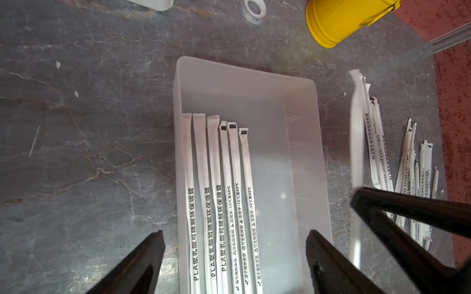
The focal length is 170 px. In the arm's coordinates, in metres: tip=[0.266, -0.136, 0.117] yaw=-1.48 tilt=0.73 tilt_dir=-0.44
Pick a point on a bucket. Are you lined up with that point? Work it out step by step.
Bucket: pixel (334, 17)
Where the gripper would land if lowered vertically: (196, 206)
Error right in the picture ≈ 0.213 m
Error up in the picture ≈ 0.273 m
Picture right, in the arm's axes = (cos(yaw), sin(yaw)) = (cos(-1.48), sin(-1.48)) = (0.091, -0.996)
Picture up, in the arm's axes = (-sin(yaw), cos(yaw)) = (0.996, 0.091)
Move = error right × picture right + error up × picture up = 0.213 × (0.091, -0.996) + 0.273 × (0.996, 0.091) = (0.291, -0.187) m
New position = tip + move = (0.266, -0.136) + (0.291, -0.187) = (0.557, -0.323) m
Length of the move = √(0.291² + (-0.187)²) = 0.346 m
Lined up (within 0.02 m)? 0.346 ≥ 0.02, so no
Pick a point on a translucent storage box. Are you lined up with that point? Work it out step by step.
Translucent storage box: pixel (270, 102)
Where the gripper would land if lowered vertically: (196, 206)
Error right in the picture ≈ 0.108 m
Error up in the picture ≈ 0.133 m
Picture right, in the arm's axes = (cos(yaw), sin(yaw)) = (cos(-1.48), sin(-1.48)) = (0.091, -0.996)
Picture up, in the arm's axes = (-sin(yaw), cos(yaw)) = (0.996, 0.091)
Move = error right × picture right + error up × picture up = 0.108 × (0.091, -0.996) + 0.133 × (0.996, 0.091) = (0.142, -0.095) m
New position = tip + move = (0.266, -0.136) + (0.142, -0.095) = (0.408, -0.231) m
Length of the move = √(0.142² + (-0.095)²) = 0.171 m
Lined up (within 0.02 m)? 0.171 ≥ 0.02, so no
